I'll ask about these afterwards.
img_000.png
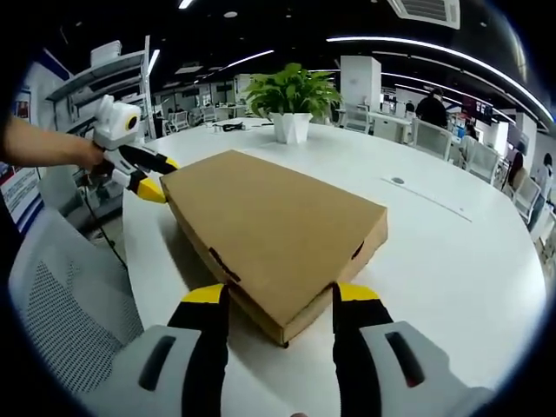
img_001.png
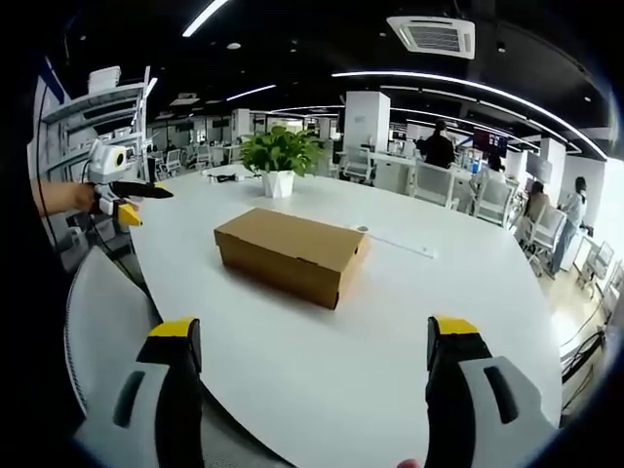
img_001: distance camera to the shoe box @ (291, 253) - 35 cm.
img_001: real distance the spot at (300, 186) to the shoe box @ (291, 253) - 82 cm.
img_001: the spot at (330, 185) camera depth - 116 cm.
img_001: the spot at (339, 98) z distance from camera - 530 cm.
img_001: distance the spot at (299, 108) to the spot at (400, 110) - 321 cm.
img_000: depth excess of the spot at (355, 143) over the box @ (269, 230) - 59 cm.
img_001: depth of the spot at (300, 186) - 112 cm.
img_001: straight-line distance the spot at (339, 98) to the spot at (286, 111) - 176 cm.
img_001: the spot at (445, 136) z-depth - 212 cm.
